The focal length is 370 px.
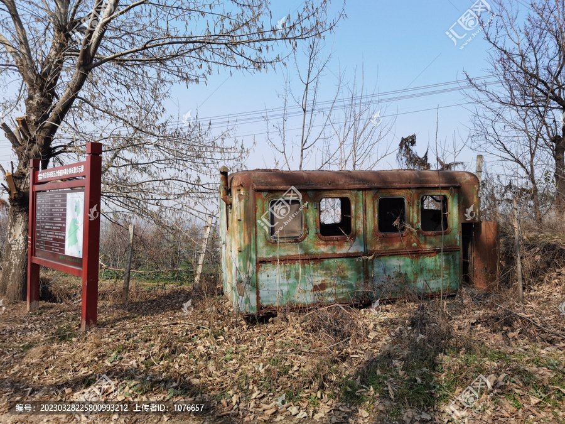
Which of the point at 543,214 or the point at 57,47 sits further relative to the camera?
the point at 543,214

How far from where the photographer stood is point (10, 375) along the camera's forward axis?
495cm

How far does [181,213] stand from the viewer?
330 inches

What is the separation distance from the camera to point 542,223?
32.9ft

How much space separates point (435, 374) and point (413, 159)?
1603 cm

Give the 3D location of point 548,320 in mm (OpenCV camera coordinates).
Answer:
(3749, 1522, 5156)

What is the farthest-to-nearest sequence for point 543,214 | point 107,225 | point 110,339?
1. point 107,225
2. point 543,214
3. point 110,339

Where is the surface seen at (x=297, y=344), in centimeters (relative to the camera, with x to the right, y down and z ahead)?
(22, 187, 516)

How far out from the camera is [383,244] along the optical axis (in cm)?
649

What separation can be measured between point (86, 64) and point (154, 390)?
686 centimetres

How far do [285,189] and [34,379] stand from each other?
14.3ft

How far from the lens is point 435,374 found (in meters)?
4.14

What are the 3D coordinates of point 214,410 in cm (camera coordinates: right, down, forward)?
(-75, 220, 405)

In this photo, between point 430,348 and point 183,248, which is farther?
point 183,248

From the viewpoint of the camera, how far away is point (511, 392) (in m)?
3.74

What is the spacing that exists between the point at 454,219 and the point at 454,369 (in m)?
3.53

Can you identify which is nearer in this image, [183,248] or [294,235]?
[294,235]

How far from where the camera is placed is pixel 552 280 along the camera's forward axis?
715 cm

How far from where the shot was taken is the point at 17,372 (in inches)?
197

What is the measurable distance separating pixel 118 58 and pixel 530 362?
30.9ft

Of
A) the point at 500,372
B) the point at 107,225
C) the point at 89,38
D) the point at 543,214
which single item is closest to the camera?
the point at 500,372

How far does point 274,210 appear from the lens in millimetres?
6008

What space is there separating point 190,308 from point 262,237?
8.69 feet
